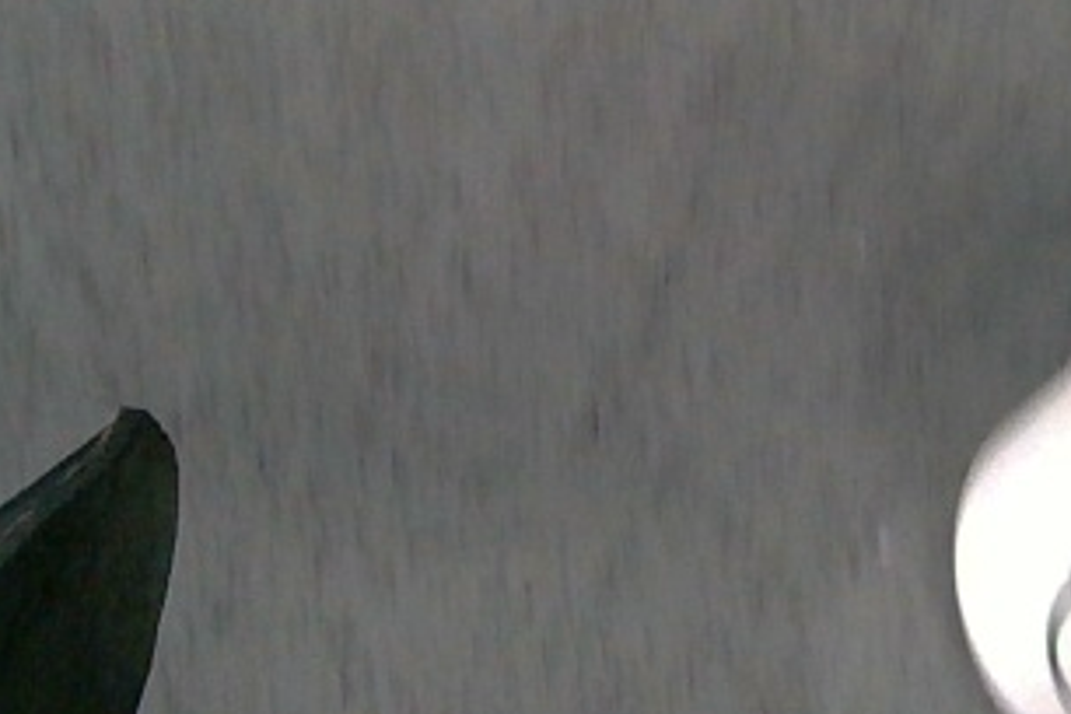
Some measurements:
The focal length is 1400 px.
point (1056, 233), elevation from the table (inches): 0.0
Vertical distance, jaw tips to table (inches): 7.2
